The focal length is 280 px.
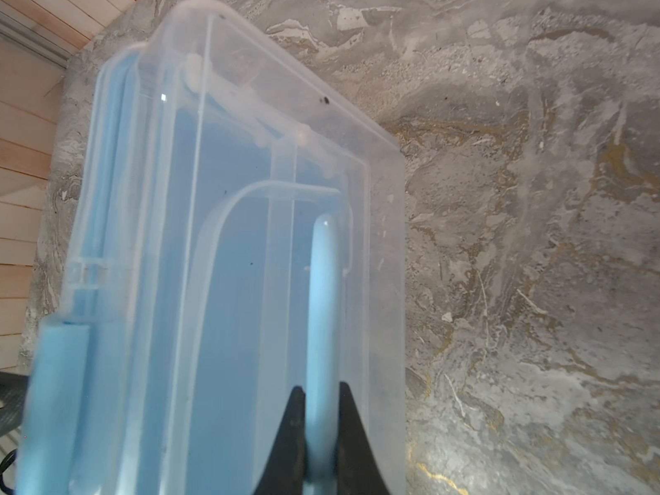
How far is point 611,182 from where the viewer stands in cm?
16.0

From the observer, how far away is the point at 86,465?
3.38 inches

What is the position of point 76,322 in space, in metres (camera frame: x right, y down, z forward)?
(-0.082, 0.023, 0.085)

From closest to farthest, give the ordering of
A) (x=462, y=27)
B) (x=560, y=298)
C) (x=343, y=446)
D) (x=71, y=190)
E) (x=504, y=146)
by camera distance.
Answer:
(x=343, y=446)
(x=560, y=298)
(x=504, y=146)
(x=462, y=27)
(x=71, y=190)

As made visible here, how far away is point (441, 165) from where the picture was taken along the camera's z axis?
0.653ft

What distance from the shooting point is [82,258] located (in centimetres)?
8.7

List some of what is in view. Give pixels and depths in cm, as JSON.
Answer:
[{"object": "handle", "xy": [323, 321], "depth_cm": 7.1}, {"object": "latch", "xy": [61, 386], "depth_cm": 7.9}]

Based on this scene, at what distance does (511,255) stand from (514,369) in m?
0.062

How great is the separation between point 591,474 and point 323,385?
170 millimetres

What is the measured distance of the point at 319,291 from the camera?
0.072m

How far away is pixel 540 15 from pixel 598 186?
0.357ft

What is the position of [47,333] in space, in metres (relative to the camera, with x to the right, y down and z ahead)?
(-0.085, 0.024, 0.079)

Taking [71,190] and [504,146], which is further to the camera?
[71,190]

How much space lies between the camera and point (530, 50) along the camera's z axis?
0.183m

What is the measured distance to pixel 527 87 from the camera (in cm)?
18.2

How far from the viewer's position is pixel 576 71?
17.2 centimetres

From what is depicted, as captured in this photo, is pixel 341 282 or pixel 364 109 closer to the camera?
pixel 341 282

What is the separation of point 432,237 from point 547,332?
0.258ft
